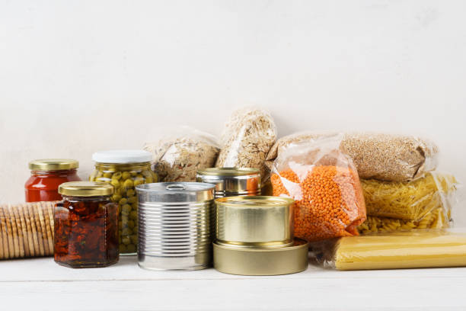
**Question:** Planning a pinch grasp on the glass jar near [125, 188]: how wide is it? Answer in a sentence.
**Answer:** The real width of the glass jar near [125, 188] is roughly 0.072 meters.

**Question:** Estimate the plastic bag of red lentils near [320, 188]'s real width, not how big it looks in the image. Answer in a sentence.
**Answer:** To fit around the plastic bag of red lentils near [320, 188], the fingers should spread 0.108 meters.

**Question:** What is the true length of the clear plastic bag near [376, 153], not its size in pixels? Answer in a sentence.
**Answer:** The longest measurement of the clear plastic bag near [376, 153] is around 0.178 meters.

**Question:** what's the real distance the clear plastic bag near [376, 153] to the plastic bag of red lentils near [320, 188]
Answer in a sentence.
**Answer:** The plastic bag of red lentils near [320, 188] lies at a distance from the clear plastic bag near [376, 153] of about 0.097 meters.

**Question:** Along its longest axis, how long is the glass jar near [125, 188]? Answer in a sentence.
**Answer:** Judging from the image, the glass jar near [125, 188] is about 0.113 meters long.

